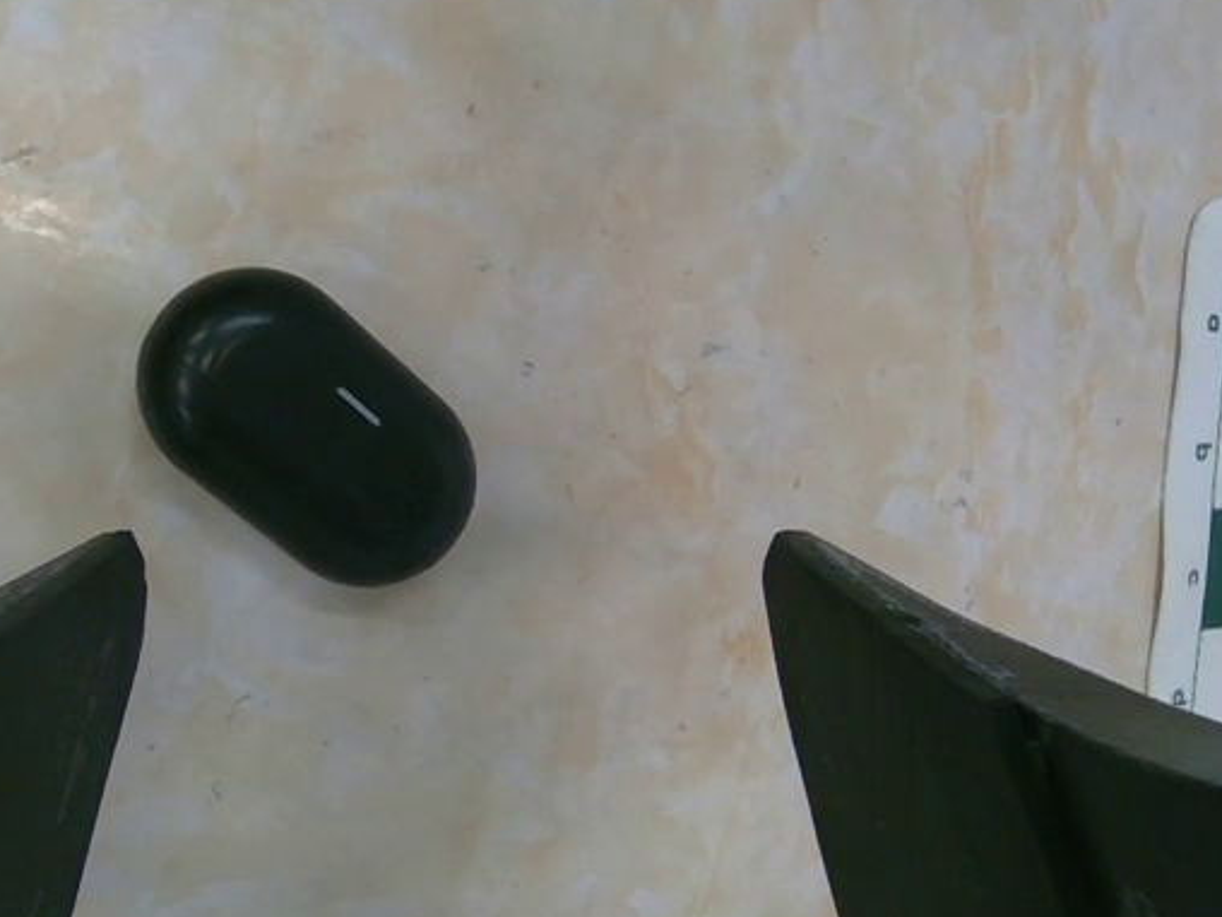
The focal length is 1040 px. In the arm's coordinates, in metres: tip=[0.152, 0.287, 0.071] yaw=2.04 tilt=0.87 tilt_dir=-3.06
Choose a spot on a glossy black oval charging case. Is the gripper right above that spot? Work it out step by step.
Glossy black oval charging case: at (292, 417)
Spot straight below the gripper: (370, 514)
Error right in the picture ~ -0.014 m
Error up in the picture ~ 0.017 m
Picture right, in the arm's axes = (cos(yaw), sin(yaw)) = (cos(2.04), sin(2.04)) = (-0.452, 0.892)
Picture up, in the arm's axes = (-sin(yaw), cos(yaw)) = (-0.892, -0.452)
Move = error right * picture right + error up * picture up = -0.014 * (-0.452, 0.892) + 0.017 * (-0.892, -0.452) = (-0.009, -0.020) m
Target = tip + move = (0.152, 0.287) + (-0.009, -0.020) = (0.143, 0.267) m
Length of the move = sqrt((-0.009)**2 + (-0.020)**2) = 0.022 m
Lined up (within 0.02 m)? 0.022 >= 0.02, so no
